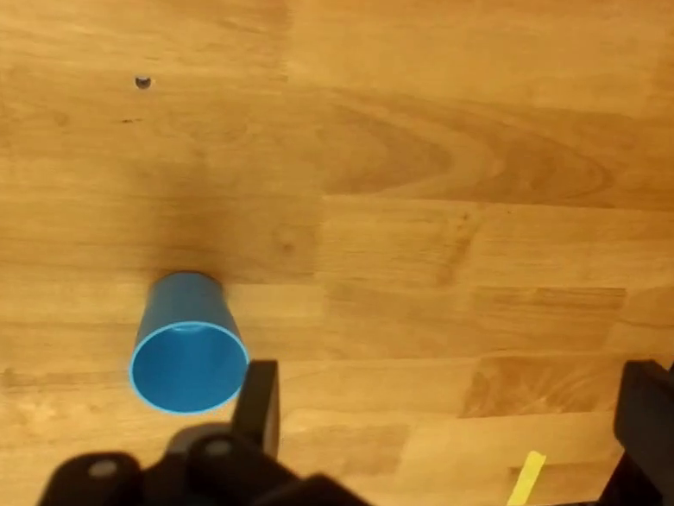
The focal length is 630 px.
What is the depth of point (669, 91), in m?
0.470
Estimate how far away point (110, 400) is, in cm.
51.7
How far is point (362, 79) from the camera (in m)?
0.416
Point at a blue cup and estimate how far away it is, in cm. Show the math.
Location: (189, 359)
Endpoints: (175, 413), (210, 278)
Apparent size = √((210 - 175)² + (413 - 278)²) = 139 px
Physical size ≈ 9.9 cm
Distance from the camera = focal length · physical size / apparent size = 630 · 9.9 / 139 = 44.9 cm
